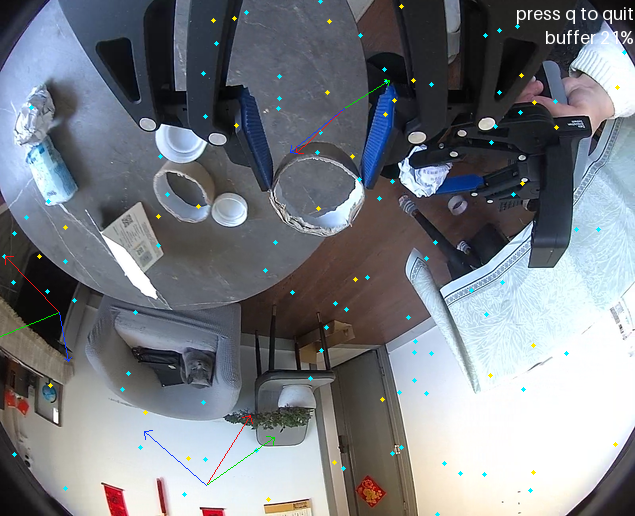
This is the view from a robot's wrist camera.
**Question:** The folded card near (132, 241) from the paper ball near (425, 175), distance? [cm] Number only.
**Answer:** 28.9

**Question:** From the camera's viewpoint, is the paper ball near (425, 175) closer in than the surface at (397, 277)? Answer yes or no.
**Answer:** Yes

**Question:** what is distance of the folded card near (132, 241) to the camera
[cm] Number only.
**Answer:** 18.3

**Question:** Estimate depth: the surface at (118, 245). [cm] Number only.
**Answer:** 14.5

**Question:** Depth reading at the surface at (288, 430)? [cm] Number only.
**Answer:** 120.8

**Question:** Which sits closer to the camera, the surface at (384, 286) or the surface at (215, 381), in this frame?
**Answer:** surface at (215, 381)

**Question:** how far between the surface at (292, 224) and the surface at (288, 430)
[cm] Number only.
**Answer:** 158.8

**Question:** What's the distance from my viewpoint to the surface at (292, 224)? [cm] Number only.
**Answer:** 13.2

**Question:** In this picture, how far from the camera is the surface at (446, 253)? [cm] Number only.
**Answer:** 68.3

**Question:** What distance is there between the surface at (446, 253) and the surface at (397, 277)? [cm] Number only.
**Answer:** 63.5

